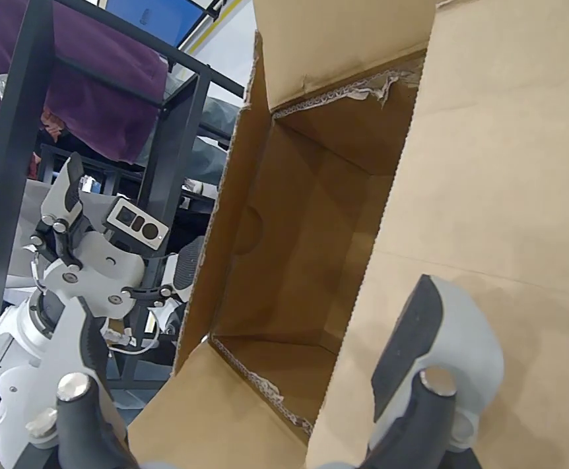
The surface at (461, 250) or the surface at (457, 410), which one's closer? Format: JSON
Answer: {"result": "surface at (457, 410)"}
Report the depth value at the surface at (294, 181). Measure in centimeters. Format: JSON
Answer: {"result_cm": 33.5}
Camera distance of the surface at (304, 116) (centimeters)? Format: JSON
Answer: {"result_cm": 28.6}
What distance is the surface at (92, 419) from the camera at (centimeters)? Format: JSON
Answer: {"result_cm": 6.5}
